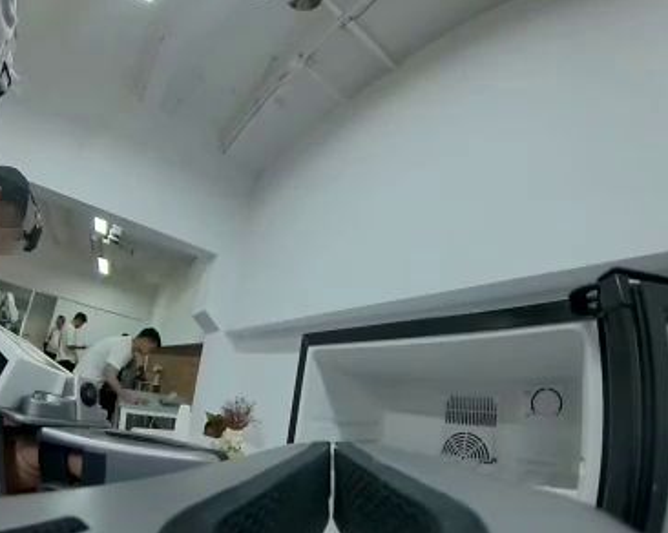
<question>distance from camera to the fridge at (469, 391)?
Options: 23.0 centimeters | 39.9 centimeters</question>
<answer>39.9 centimeters</answer>
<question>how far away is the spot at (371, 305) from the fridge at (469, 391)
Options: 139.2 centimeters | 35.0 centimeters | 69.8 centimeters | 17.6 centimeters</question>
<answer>69.8 centimeters</answer>
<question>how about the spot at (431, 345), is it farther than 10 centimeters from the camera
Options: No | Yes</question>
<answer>Yes</answer>
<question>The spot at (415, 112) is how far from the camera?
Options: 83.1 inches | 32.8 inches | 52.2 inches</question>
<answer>52.2 inches</answer>
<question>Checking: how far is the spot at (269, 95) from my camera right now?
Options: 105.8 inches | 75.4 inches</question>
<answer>75.4 inches</answer>
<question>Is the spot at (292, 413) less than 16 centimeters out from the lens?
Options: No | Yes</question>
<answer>No</answer>
